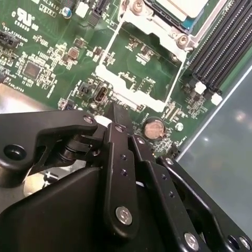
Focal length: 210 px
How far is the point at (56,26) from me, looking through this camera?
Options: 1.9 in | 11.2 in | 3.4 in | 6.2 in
6.2 in
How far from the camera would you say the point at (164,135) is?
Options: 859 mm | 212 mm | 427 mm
212 mm
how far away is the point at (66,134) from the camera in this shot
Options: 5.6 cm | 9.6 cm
9.6 cm
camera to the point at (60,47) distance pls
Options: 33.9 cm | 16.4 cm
16.4 cm
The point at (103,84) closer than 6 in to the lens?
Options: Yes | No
No
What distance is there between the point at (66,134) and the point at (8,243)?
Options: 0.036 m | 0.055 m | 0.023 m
0.055 m
